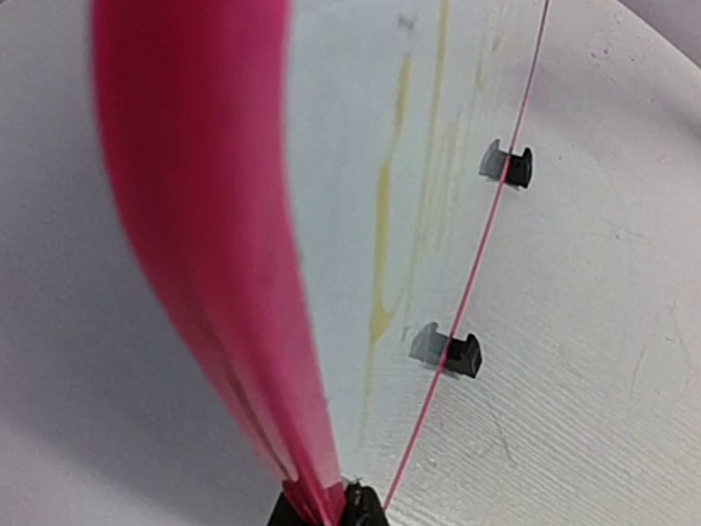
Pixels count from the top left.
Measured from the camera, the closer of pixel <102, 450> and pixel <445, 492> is pixel <102, 450>.
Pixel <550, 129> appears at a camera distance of 45 centimetres.
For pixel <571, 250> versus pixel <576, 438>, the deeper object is pixel <571, 250>.
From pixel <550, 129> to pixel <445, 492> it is 30 centimetres.
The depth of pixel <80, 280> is 29 centimetres.
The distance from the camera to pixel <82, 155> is 32 centimetres.
